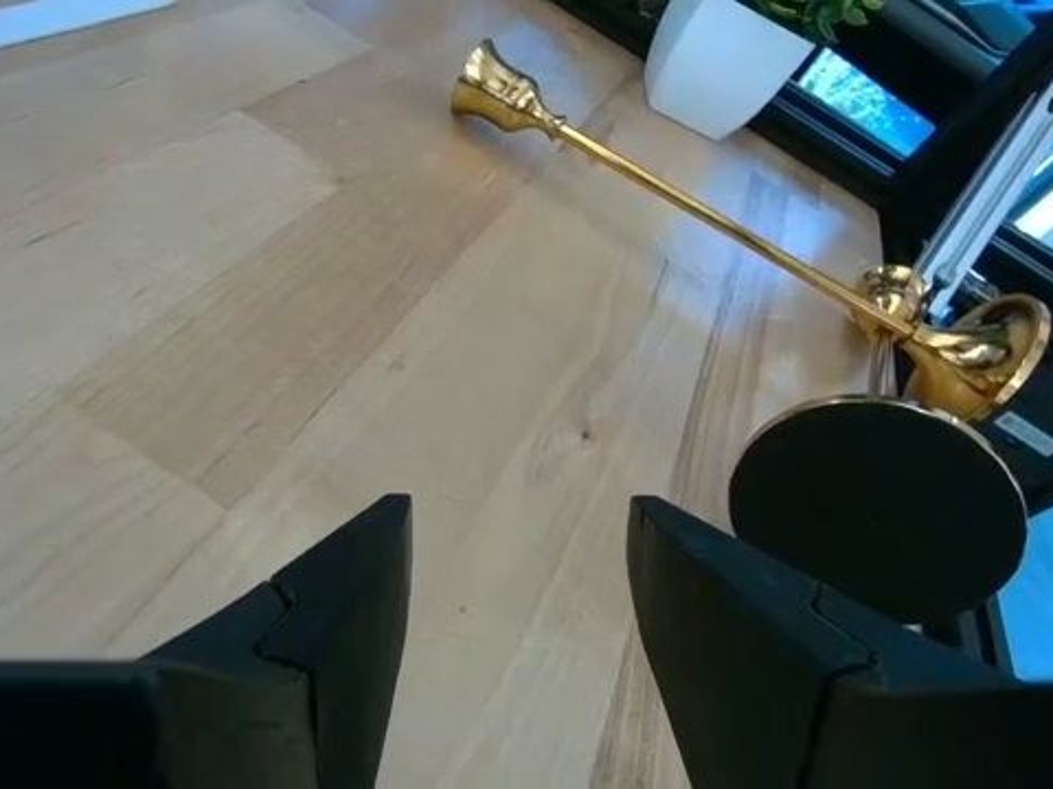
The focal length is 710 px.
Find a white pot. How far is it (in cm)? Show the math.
Location: (725, 58)
Edge pixels: (657, 34), (770, 96)
Apparent size = √((770 − 657)² + (96 − 34)²) = 129 px
True size ≈ 7.3 cm
Depth = focal length × true size ÷ apparent size = 710 × 7.3 ÷ 129 = 40.2 cm
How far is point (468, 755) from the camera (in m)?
0.141
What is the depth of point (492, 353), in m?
0.220
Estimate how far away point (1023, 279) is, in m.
0.455
